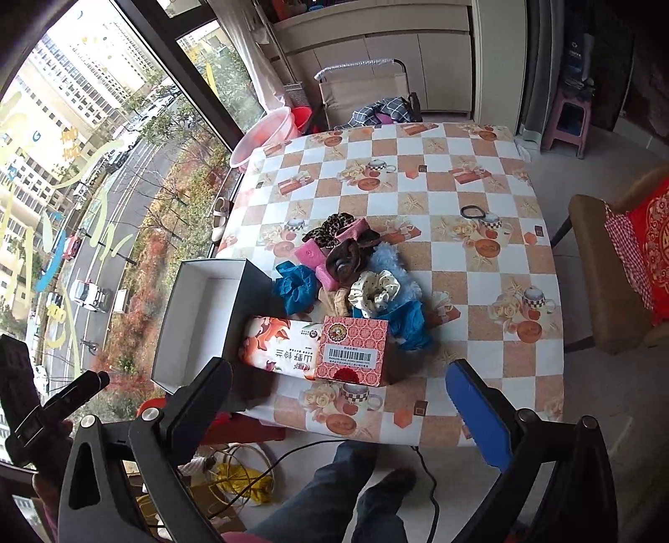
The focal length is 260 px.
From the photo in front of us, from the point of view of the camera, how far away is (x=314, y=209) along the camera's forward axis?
1.915 feet

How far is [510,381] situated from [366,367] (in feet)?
0.892

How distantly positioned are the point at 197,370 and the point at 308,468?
2.245 feet

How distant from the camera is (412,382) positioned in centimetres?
39.1

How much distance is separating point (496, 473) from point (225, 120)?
2.043 metres

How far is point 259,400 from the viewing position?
1.470 feet

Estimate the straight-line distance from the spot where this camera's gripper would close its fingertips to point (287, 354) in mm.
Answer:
292

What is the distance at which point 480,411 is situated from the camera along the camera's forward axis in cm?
7.4

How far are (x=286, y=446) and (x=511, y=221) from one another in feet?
3.626

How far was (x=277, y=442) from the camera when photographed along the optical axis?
36.81 inches

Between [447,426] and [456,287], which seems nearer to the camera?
[447,426]

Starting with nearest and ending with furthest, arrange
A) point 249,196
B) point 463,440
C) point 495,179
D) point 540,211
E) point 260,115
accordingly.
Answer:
point 463,440, point 540,211, point 495,179, point 249,196, point 260,115

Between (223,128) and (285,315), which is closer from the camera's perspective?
(285,315)

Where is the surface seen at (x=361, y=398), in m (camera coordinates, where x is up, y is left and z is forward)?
(-0.189, -0.040, 0.403)

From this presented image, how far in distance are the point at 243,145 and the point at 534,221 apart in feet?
4.334

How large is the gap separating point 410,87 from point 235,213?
52.67 inches

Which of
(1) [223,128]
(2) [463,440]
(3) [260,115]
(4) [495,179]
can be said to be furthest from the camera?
(3) [260,115]

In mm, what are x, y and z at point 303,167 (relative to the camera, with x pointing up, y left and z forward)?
(324, 93, 649)

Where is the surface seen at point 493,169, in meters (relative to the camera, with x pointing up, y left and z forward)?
(0.274, -0.369, 0.484)

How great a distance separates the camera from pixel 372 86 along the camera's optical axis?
2.953 feet

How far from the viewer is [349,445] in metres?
0.759

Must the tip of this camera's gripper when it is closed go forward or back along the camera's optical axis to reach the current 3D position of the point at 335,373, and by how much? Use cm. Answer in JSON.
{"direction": "forward", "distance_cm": 15.6}

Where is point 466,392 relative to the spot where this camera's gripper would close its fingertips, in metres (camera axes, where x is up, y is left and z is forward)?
(-0.006, -0.050, -0.043)

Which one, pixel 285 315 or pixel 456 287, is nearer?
pixel 456 287

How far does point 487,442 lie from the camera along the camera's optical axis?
6.6 centimetres

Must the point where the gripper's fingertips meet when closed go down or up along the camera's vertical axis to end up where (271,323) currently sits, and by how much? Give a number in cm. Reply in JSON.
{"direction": "down", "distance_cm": 2.8}

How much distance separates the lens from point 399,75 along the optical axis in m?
0.827
